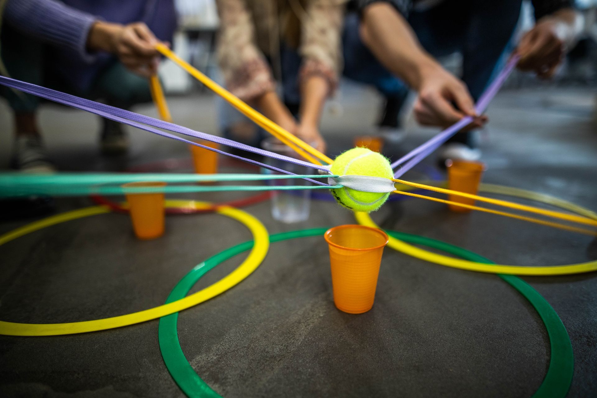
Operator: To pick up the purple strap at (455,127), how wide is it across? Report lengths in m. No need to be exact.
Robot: A grasp on the purple strap at (455,127) requires a jaw opening of about 0.01 meters.
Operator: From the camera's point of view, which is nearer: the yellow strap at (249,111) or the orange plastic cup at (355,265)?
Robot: When the yellow strap at (249,111) and the orange plastic cup at (355,265) are compared by distance to the camera, the closer is the orange plastic cup.
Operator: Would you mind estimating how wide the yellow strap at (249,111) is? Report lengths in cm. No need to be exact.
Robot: From the image, the width of the yellow strap at (249,111) is estimated at 1 centimeter.
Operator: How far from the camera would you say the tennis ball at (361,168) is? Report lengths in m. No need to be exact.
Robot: Along the camera's viewing axis, the tennis ball at (361,168) is 0.42 meters out.
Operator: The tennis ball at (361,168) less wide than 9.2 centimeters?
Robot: yes
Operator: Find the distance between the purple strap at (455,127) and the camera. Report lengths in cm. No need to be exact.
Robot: The camera sees the purple strap at (455,127) at a depth of 61 centimeters.
